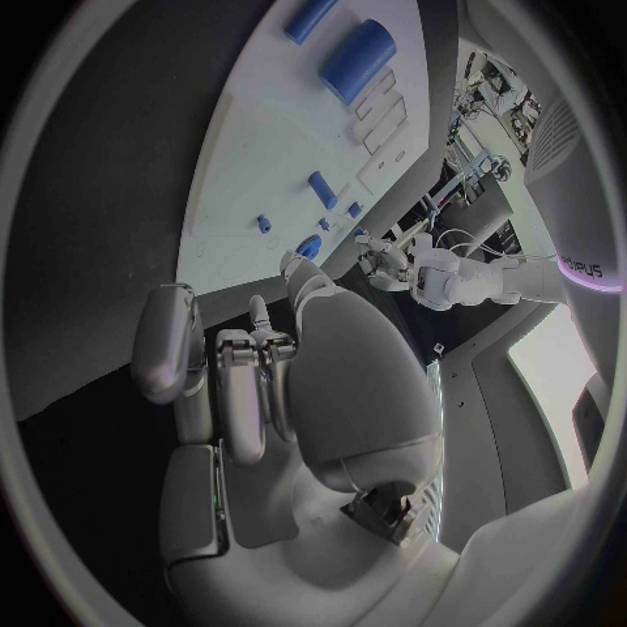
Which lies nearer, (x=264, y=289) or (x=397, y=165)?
(x=397, y=165)

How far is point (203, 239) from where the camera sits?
165 mm

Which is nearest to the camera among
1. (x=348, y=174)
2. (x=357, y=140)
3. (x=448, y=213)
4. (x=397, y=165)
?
(x=357, y=140)

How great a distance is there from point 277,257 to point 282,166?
0.564ft

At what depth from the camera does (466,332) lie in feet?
7.154

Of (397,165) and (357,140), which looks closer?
(357,140)

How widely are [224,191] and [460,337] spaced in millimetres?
3443

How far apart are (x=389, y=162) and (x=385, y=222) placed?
363 mm

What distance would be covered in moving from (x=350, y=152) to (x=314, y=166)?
0.224 ft

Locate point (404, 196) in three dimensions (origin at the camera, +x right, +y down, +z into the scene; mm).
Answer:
(301, -295, 460)

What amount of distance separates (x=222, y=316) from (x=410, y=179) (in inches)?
21.92

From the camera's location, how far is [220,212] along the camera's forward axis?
13.9 cm

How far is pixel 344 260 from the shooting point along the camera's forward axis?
25.23 inches

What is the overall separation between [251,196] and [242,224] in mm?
30

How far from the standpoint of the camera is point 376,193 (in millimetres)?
332

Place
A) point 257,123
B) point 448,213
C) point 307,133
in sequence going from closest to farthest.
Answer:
point 257,123
point 307,133
point 448,213

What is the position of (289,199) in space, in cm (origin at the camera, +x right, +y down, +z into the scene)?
(-2.3, -10.7, 18.8)

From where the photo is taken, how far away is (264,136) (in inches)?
4.28

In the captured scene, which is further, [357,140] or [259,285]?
[259,285]

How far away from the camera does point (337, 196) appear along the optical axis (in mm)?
262

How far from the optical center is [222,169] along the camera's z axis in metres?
0.108

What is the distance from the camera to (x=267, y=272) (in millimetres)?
328

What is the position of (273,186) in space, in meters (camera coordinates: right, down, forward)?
(-0.035, -0.102, 0.157)
